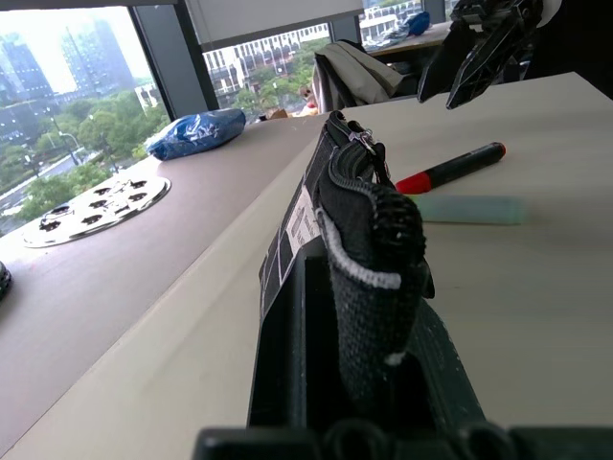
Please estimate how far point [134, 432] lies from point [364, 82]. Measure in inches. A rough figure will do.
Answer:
Approximately 32 in
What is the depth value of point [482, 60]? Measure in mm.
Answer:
Approximately 292 mm
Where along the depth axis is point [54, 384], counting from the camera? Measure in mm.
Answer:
Approximately 221 mm
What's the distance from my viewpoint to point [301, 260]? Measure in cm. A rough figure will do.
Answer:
Approximately 8 cm
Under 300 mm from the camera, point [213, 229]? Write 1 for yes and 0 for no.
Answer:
0
